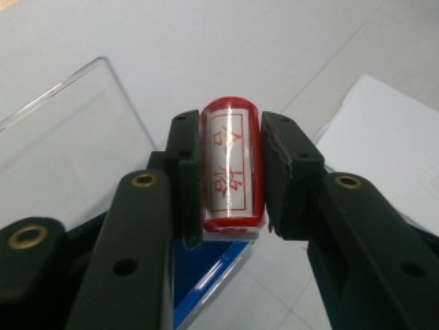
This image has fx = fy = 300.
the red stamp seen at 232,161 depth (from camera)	103mm
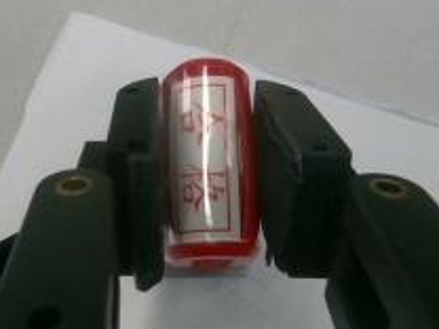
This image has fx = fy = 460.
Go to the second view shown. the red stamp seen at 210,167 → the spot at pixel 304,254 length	28mm
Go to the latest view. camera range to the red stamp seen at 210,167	103mm
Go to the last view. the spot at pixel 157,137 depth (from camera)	91mm
